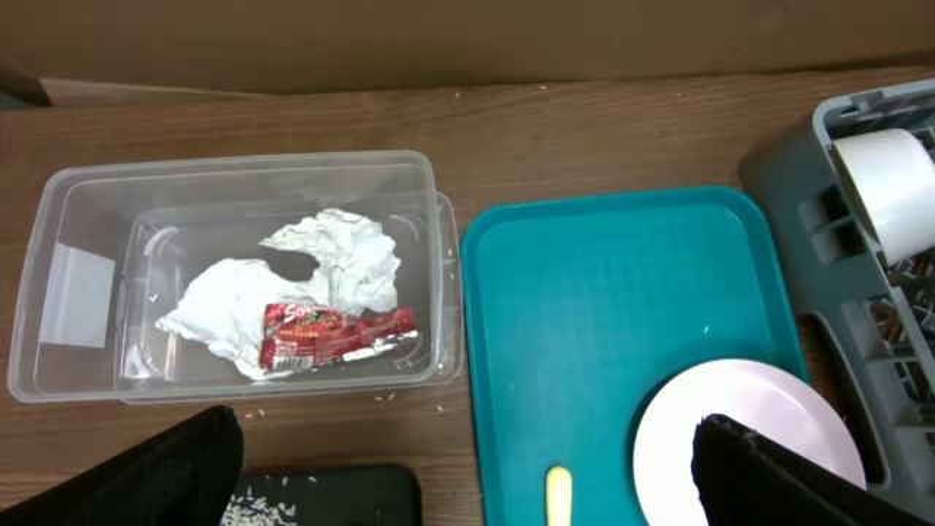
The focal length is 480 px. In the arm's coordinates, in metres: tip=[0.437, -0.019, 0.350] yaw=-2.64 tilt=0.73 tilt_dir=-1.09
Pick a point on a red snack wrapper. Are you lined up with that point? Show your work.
Red snack wrapper: at (316, 336)
Spot straight below the gripper: (461, 406)
Error right in the picture ≈ -0.128 m
Error up in the picture ≈ 0.058 m
Picture right, in the arm's axes = (cos(yaw), sin(yaw)) = (cos(-2.64), sin(-2.64)) = (-0.877, -0.481)
Picture up, in the arm's axes = (-sin(yaw), cos(yaw)) = (0.481, -0.877)
Move = error right · picture right + error up · picture up = -0.128 · (-0.877, -0.481) + 0.058 · (0.481, -0.877) = (0.140, 0.011) m
New position = tip + move = (0.437, -0.019) + (0.140, 0.011) = (0.577, -0.008) m
Distance to move = √(0.140² + 0.011²) = 0.140 m
Lined up (within 0.02 m)? 0.140 ≥ 0.02, so no
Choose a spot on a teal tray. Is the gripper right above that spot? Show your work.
Teal tray: at (624, 290)
Spot straight below the gripper: (461, 406)
Error right in the picture ≈ 0.157 m
Error up in the picture ≈ 0.110 m
Picture right, in the arm's axes = (cos(yaw), sin(yaw)) = (cos(-2.64), sin(-2.64)) = (-0.877, -0.481)
Picture up, in the arm's axes = (-sin(yaw), cos(yaw)) = (0.481, -0.877)
Move = error right · picture right + error up · picture up = 0.157 · (-0.877, -0.481) + 0.110 · (0.481, -0.877) = (-0.085, -0.172) m
New position = tip + move = (0.437, -0.019) + (-0.085, -0.172) = (0.352, -0.191) m
Distance to move = √((-0.085)² + (-0.172)²) = 0.192 m
Lined up (within 0.02 m)? 0.192 ≥ 0.02, so no
